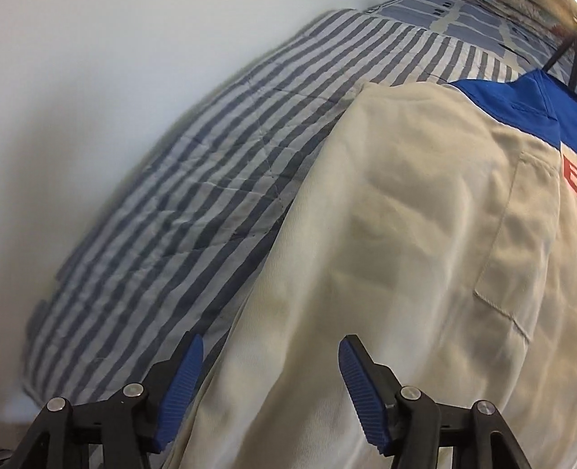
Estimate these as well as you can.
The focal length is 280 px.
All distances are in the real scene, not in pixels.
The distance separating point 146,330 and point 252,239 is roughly 10cm.
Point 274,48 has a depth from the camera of 34cm.
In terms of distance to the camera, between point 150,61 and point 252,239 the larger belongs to point 150,61.
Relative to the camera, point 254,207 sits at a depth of 20cm.
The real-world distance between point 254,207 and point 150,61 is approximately 20cm.
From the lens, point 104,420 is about 5cm away.
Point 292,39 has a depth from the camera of 34cm.
